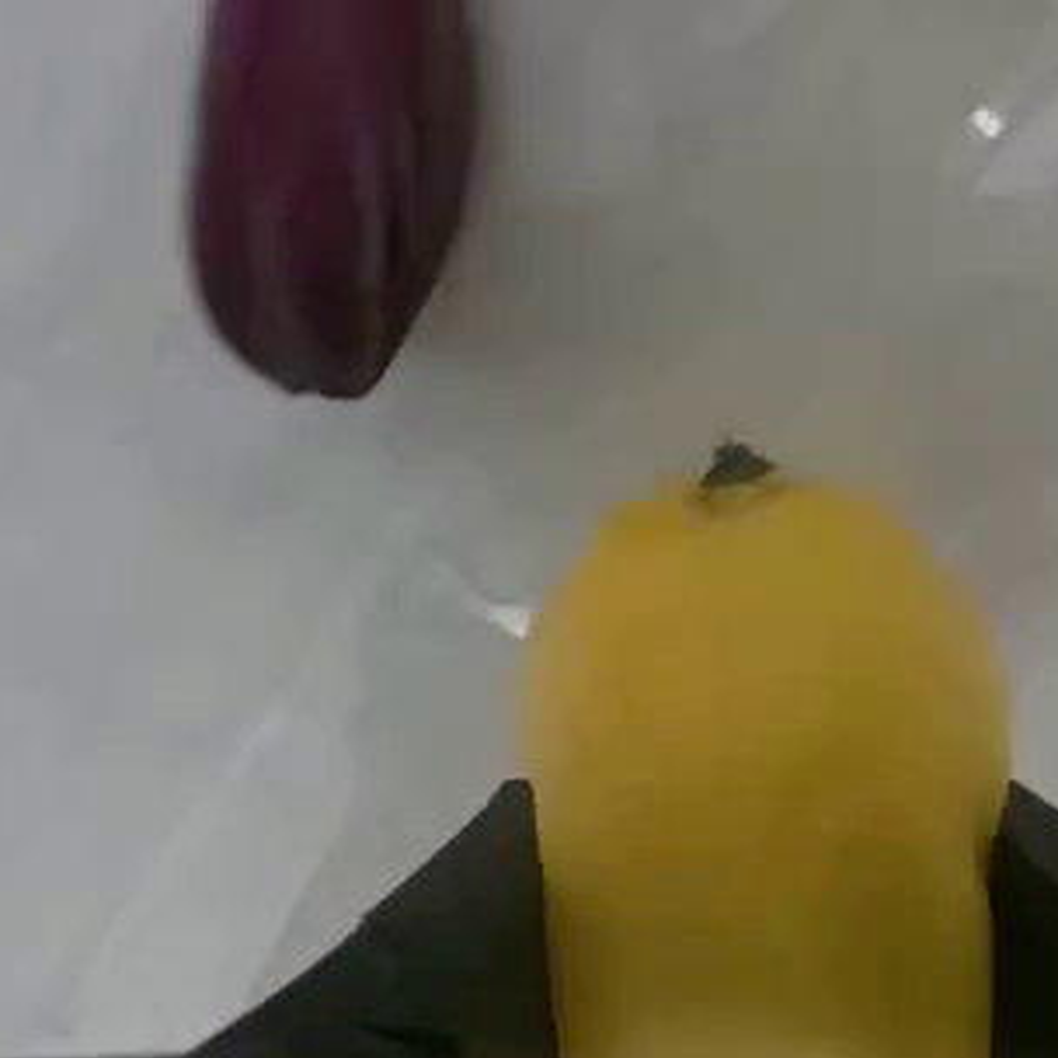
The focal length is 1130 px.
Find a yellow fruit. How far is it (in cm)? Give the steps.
Pixel: (767, 697)
Edges: (542, 837), (1002, 786)
Apparent size = sqrt((1002 - 542)^2 + (837 - 786)^2) = 463 px
True size: about 3.9 cm
Distance from the camera = focal length * true size / apparent size = 1130 * 3.9 / 463 = 9.5 cm
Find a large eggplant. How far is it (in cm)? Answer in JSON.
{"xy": [342, 74], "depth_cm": 9.3}
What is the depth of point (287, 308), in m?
0.104
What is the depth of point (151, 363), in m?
0.128
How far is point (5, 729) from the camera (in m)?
0.155
